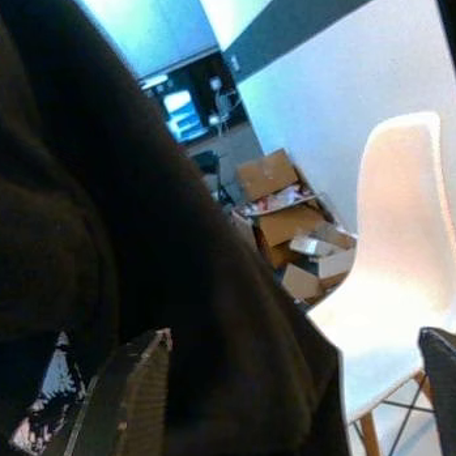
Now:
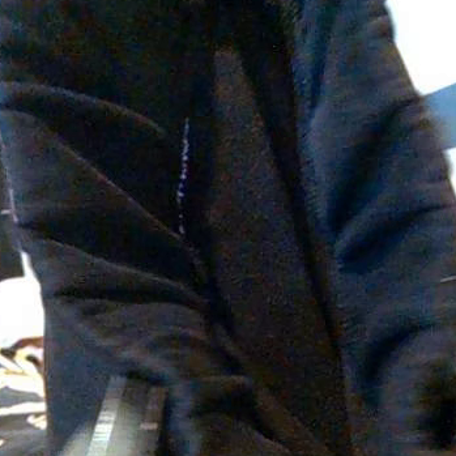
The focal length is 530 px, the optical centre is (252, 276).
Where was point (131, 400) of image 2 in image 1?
on the gripper
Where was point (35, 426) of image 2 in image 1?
out of view
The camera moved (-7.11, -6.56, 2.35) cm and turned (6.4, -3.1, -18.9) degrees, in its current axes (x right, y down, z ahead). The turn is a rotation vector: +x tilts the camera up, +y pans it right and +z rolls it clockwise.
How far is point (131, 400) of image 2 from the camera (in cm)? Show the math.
Same point in image 1: it moves with the camera, so can't triangulate
Depth ≈ 8.6 cm
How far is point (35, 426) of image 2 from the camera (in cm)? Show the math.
Same point in image 1: out of view, so can't triangulate
Depth ≈ 53.3 cm
